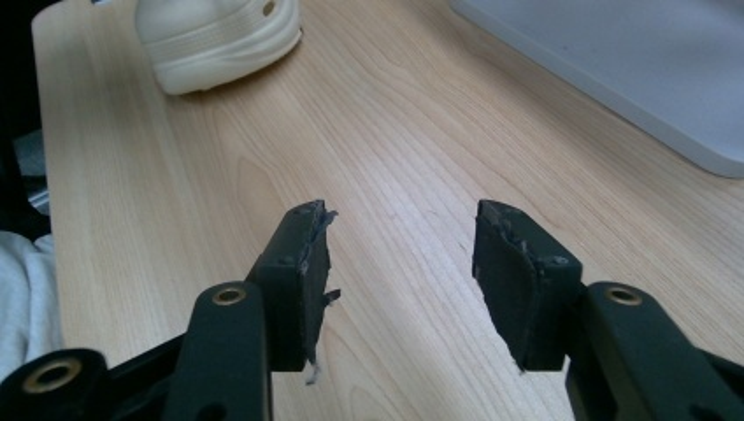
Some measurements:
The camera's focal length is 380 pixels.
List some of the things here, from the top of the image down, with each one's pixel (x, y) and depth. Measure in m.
white shoe: [190, 44]; 0.258 m
gray plastic tray: [674, 69]; 0.228 m
light gray cloth: [30, 325]; 0.206 m

